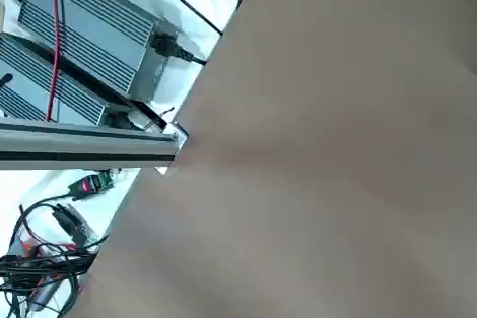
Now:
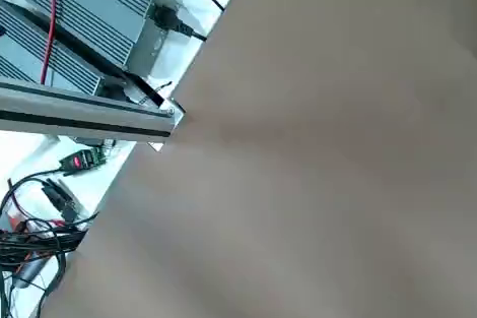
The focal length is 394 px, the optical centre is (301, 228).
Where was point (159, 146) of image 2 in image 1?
[164, 170]
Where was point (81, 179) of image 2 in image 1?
[90, 203]
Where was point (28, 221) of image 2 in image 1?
[41, 246]
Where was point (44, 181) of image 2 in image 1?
[54, 206]
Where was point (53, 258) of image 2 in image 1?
[65, 281]
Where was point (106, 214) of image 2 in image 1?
[115, 237]
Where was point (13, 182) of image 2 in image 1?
[25, 208]
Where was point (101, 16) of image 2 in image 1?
[104, 47]
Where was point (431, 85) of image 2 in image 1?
[430, 102]
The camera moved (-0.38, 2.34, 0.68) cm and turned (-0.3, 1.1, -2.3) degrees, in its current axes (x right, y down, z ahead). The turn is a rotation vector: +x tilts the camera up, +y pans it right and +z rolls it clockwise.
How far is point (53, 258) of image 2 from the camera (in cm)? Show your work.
In image 1: (65, 281)
Lens distortion: small
Without the rotation = (65, 281) rotated by (0.3, -1.1, 2.3) degrees = (53, 270)
Disparity in y = 270 - 258 = 12 px
Pixels from centre = 270 - 228 = 42 px
Depth = (focal length × move down - pixels from centre × move ahead) / disparity = (394 × 2.34 - 42 × 0.68) / 12 = (921.96 - 28.56) / 12 = 893.4 / 12 = 74.5 cm
